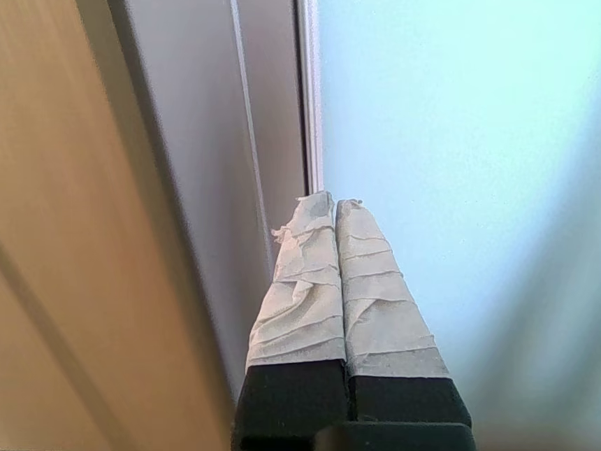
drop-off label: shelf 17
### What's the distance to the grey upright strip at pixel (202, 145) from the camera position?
Approximately 18.5 inches.

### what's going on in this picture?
a gripper with two tape-wrapped fingers held together points toward a pale blue panel, with a grey frame and a brown surface on the left.

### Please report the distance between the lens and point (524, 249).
Roughly 21.7 inches.

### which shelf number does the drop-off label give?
shelf 17

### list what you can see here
wrapped gripper fingers, pale blue panel, grey frame, brown surface

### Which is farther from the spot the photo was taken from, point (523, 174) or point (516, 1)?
I'd go with point (523, 174).

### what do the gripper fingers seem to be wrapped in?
they look wrapped in strips of whitish tape.

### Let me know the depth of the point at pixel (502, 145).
Roughly 18.6 inches from the viewpoint.

